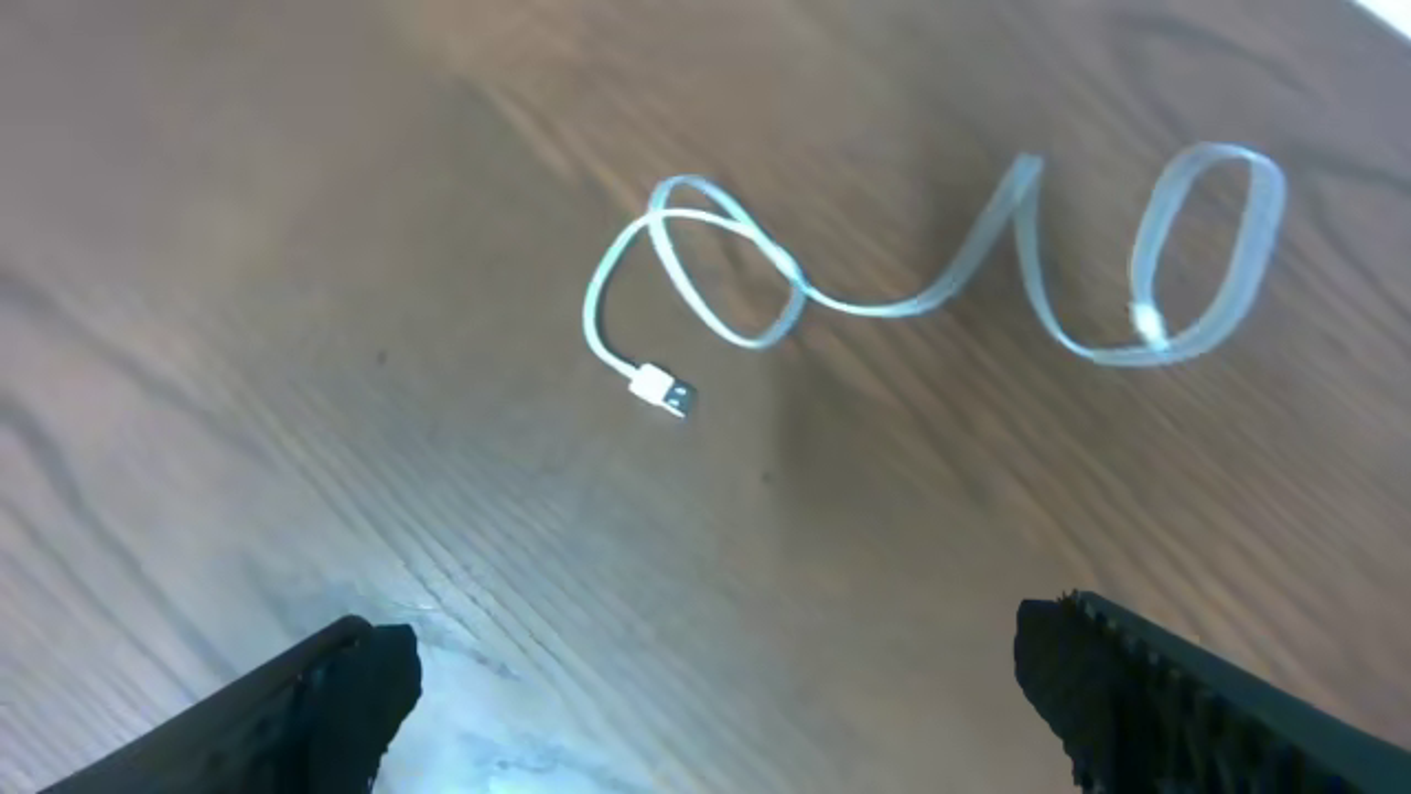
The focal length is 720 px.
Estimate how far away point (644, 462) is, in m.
0.315
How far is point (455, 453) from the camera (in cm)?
30.9
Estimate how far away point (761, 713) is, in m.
0.300
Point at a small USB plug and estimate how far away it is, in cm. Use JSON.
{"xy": [658, 389], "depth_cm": 31.7}
